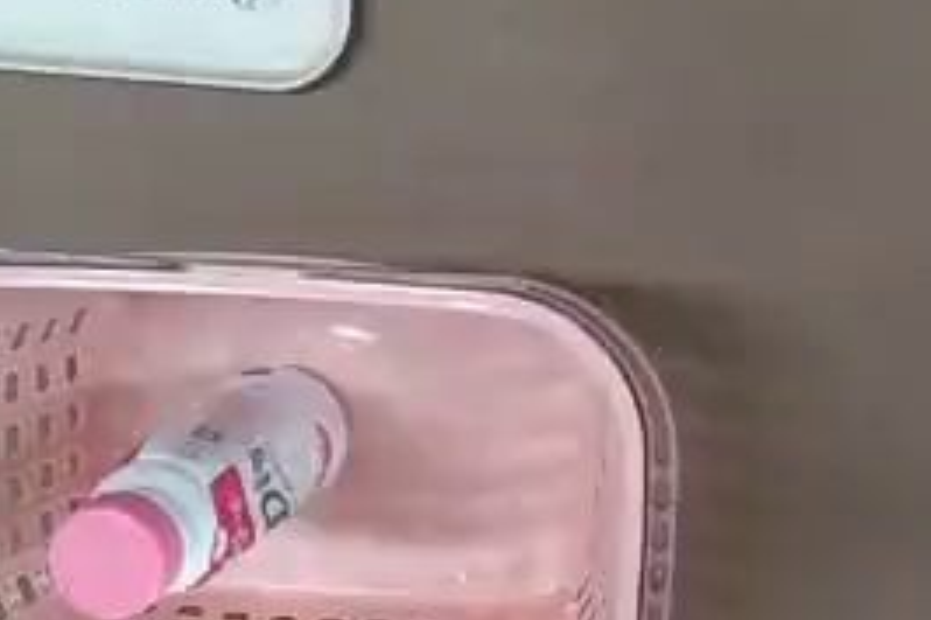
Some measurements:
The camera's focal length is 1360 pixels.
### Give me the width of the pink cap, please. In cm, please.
Approximately 4.0 centimeters.

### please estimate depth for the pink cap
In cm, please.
Approximately 43.5 centimeters.

